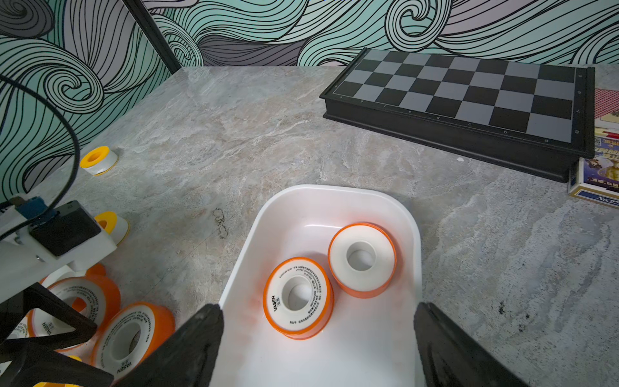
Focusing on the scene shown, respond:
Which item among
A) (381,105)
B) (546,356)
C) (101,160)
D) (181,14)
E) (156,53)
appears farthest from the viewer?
(156,53)

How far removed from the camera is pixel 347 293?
0.229 m

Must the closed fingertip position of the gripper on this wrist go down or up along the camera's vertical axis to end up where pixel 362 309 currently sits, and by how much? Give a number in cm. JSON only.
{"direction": "down", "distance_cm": 6.1}

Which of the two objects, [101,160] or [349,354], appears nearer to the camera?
[349,354]

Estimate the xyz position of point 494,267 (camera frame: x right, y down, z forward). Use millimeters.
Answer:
(187, 74, 226)

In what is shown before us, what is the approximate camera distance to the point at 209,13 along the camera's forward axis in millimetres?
563

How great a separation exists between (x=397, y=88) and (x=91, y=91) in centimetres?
74.8

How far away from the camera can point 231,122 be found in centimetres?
47.2

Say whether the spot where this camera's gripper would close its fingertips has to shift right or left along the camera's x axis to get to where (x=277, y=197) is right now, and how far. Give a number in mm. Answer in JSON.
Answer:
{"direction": "left", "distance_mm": 42}

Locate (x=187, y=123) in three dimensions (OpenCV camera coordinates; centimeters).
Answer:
(-29.6, -14.7, 50.5)

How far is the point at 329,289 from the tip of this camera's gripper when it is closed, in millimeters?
127

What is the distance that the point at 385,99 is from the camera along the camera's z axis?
353 mm

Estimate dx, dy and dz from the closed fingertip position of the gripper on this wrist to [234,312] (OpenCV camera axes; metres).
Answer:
(-0.072, 0.051, 0.100)

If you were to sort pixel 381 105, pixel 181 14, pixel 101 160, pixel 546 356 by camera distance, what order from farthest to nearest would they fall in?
1. pixel 181 14
2. pixel 101 160
3. pixel 381 105
4. pixel 546 356

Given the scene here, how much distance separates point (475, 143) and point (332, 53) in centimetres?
38.0

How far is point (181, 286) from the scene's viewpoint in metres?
0.277

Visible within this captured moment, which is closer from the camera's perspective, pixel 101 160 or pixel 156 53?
pixel 101 160

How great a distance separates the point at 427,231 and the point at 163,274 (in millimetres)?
344

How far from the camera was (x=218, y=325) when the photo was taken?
0.304 ft

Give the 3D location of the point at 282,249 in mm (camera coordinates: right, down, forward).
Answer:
(-39, 66, 267)

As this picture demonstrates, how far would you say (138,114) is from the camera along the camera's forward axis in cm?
57.9

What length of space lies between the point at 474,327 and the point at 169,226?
0.402 metres

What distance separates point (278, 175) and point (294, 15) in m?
0.378

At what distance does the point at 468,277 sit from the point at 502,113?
0.214 meters

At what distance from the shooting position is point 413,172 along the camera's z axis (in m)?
0.312

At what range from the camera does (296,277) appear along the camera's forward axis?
228mm

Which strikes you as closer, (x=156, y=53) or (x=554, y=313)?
(x=554, y=313)
